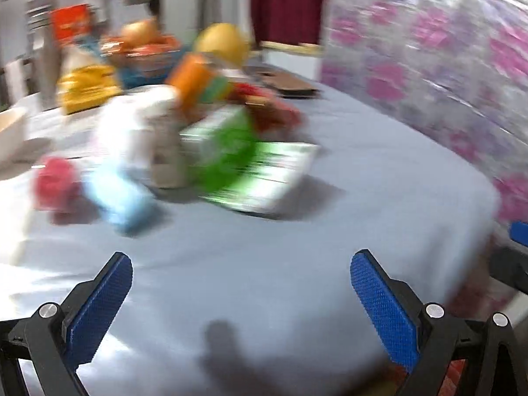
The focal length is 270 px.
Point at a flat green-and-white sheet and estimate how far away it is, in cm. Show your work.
Pixel: (276, 174)
Edge pixels: (236, 211), (304, 143)
Apparent size = √((304 − 236)² + (211 − 143)²) = 96 px
Actual size ≈ 8.1 cm
Distance = focal length × actual size / apparent size = 270 × 8.1 / 96 = 22.8 cm
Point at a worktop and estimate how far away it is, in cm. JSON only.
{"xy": [285, 248], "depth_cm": 18.4}
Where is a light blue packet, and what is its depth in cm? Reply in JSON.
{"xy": [119, 200], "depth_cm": 18.5}
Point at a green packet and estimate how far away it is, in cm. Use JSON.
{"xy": [228, 147], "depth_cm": 22.3}
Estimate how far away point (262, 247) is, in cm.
18.5
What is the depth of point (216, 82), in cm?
24.1
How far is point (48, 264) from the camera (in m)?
0.15
